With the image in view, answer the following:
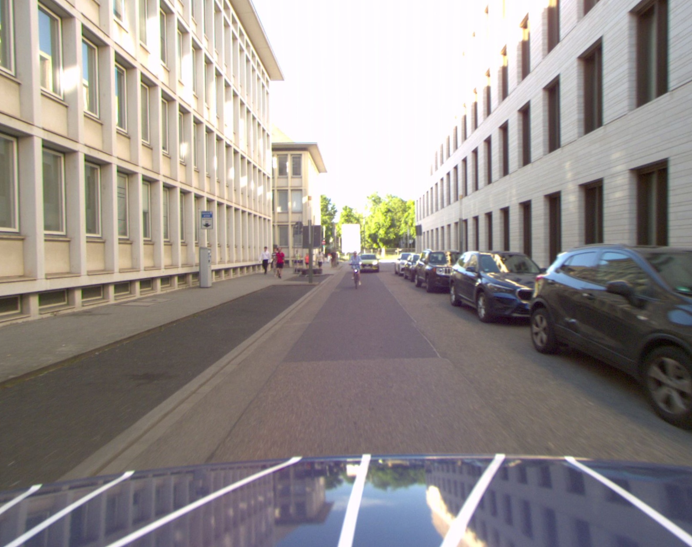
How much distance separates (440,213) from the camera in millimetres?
33978

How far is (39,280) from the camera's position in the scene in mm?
8720

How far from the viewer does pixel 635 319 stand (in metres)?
3.78

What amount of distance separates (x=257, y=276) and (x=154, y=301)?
11606 mm

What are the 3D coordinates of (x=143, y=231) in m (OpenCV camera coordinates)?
(-6.75, -1.44, 13.67)

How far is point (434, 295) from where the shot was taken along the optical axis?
15092 mm

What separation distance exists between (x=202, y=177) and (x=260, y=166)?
32.9 feet

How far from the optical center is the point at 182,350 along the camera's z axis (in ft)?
23.6

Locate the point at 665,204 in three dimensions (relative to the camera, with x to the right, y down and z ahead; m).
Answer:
(7.68, -1.66, 9.00)

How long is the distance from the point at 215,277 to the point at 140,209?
7017 mm

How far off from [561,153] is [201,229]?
13.8 meters

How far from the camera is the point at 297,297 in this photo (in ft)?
50.8

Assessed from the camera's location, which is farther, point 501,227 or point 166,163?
point 501,227

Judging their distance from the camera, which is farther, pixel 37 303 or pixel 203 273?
pixel 203 273

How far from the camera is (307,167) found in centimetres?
3696

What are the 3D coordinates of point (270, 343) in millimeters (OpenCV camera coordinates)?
(-1451, 1359, 7886)

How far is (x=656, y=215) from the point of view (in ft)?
31.7

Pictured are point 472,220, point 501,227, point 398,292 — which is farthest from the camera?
point 472,220

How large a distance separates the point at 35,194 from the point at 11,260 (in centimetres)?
142

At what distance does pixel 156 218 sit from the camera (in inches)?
538

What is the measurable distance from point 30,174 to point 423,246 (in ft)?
125

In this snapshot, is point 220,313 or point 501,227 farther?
point 501,227

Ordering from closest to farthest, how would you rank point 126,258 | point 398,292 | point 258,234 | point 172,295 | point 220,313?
point 220,313
point 126,258
point 172,295
point 398,292
point 258,234
